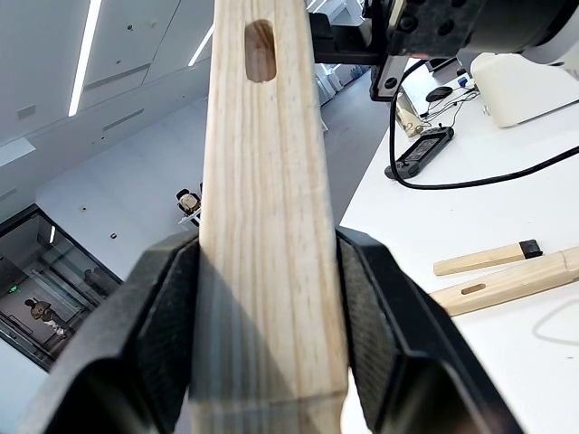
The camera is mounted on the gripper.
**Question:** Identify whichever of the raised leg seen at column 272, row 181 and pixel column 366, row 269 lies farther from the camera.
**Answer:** I think the raised leg seen at column 272, row 181.

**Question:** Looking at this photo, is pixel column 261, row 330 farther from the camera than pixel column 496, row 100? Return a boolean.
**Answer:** False

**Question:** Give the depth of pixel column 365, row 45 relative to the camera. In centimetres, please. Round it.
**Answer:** Somewhere near 16 cm.

